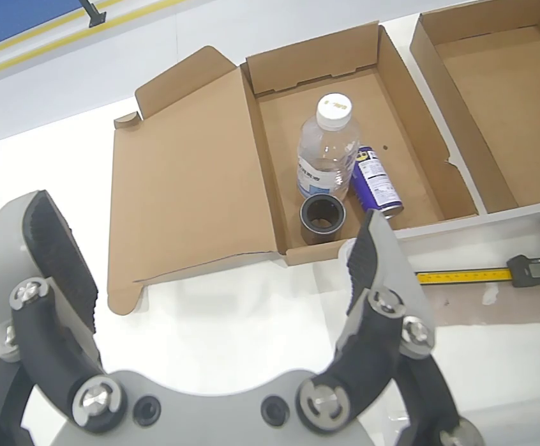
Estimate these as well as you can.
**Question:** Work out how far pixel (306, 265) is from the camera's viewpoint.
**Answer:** It's 423 mm away.

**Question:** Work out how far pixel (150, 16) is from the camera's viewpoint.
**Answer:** It's 1906 mm away.

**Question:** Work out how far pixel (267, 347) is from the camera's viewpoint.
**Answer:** It's 396 mm away.

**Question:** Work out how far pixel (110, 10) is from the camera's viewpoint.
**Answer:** It's 1998 mm away.

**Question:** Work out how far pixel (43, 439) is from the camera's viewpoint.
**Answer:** It's 378 mm away.

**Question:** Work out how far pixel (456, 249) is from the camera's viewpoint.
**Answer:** It's 412 mm away.

